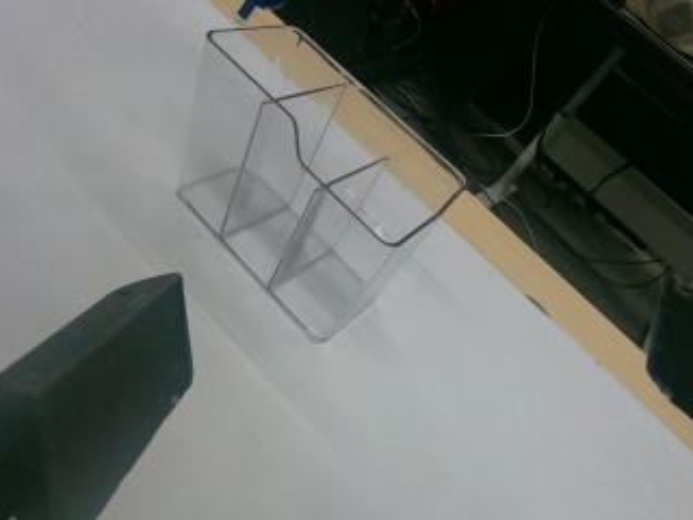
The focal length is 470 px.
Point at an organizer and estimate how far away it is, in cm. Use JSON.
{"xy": [295, 193], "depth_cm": 21.3}
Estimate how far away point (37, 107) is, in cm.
27.1
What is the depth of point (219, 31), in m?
0.212
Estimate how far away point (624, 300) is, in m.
1.734
